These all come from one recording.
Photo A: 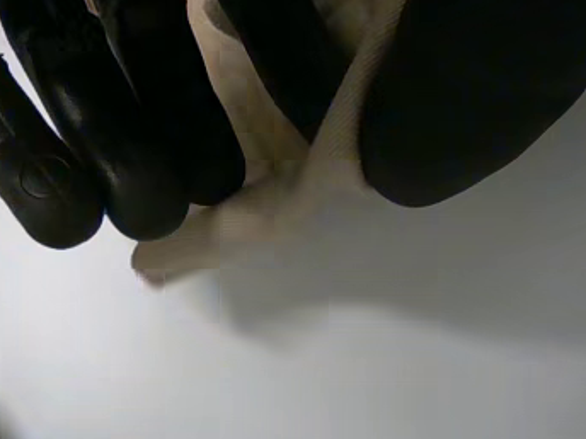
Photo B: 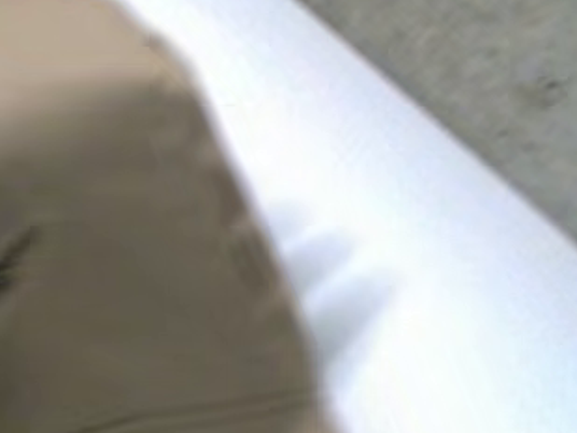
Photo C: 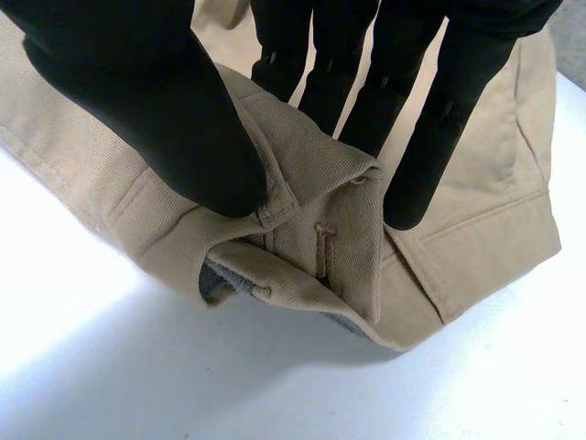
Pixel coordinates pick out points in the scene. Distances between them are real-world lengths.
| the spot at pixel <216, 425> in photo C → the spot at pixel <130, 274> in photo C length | 6 centimeters |
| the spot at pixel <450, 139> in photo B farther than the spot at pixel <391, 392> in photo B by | 28 centimeters |
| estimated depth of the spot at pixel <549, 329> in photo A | 13 centimeters |
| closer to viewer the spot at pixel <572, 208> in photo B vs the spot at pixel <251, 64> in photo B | The spot at pixel <251, 64> in photo B |
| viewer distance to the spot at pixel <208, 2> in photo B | 50 centimeters |
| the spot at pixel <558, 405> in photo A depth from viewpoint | 13 centimeters |
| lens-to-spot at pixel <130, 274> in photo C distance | 14 centimeters |
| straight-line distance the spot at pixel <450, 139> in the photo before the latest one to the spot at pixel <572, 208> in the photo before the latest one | 10 centimeters |
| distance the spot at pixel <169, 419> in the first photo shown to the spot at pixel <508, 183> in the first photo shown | 12 centimeters |
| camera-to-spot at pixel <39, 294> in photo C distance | 12 centimeters |
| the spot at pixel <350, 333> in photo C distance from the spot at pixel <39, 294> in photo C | 12 centimeters |
